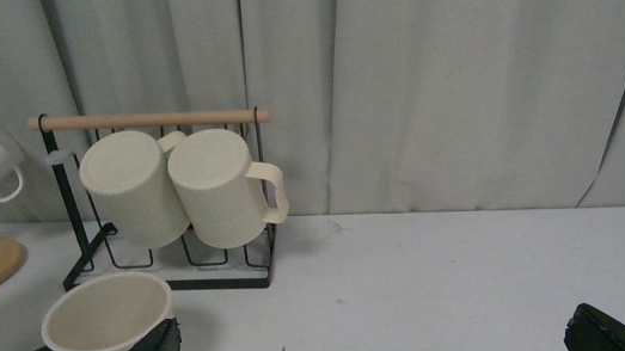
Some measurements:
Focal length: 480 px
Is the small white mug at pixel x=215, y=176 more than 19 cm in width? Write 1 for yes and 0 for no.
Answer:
0
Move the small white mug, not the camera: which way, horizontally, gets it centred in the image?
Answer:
Right
